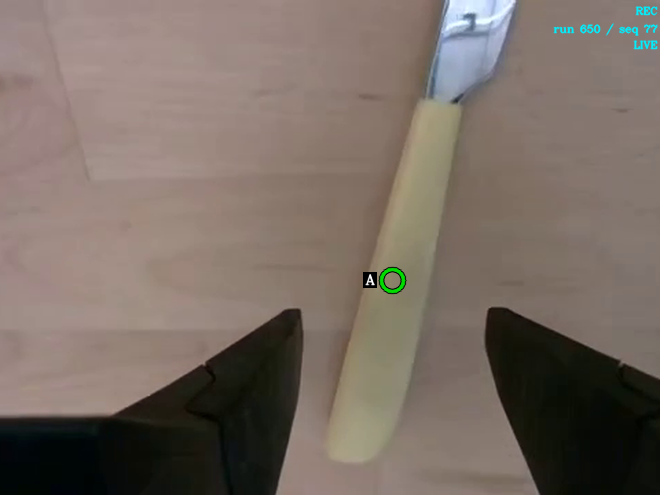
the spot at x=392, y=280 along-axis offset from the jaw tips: 2.2 cm
